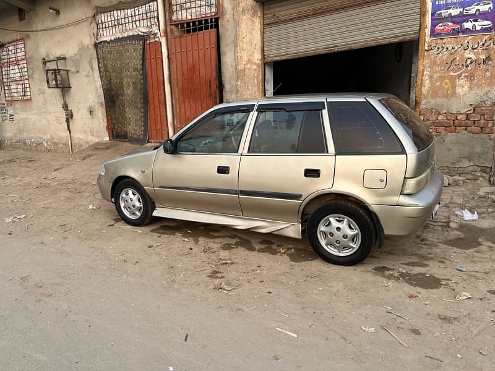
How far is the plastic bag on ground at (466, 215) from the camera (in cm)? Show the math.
Endpoints: (454, 212), (478, 217)
Actual size ≈ 32.8 cm
Size in the image = √((478 - 454)² + (217 - 212)²) = 25 px
Focal length ≈ 380 px
Distance from the camera = focal length · actual size / size in the image = 380 · 32.8 / 25 = 498.6 cm
